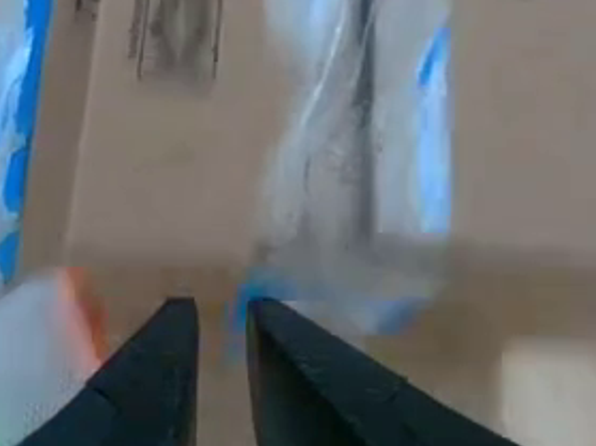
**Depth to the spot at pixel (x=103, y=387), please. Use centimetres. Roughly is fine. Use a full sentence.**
The camera sees the spot at pixel (x=103, y=387) at a depth of 7 cm.

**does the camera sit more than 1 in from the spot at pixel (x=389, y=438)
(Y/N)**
Y.

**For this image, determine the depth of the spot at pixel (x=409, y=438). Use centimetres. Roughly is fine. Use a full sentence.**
The distance from the camera to the spot at pixel (x=409, y=438) is 7 cm.

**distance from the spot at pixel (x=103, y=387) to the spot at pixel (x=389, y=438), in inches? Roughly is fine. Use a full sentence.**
The vector from the spot at pixel (x=103, y=387) to the spot at pixel (x=389, y=438) has a length of 1 in.

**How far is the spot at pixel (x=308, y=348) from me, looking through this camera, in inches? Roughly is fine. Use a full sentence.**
The camera is separated from the spot at pixel (x=308, y=348) by 3 in.

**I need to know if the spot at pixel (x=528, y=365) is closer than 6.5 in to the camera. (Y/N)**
N.

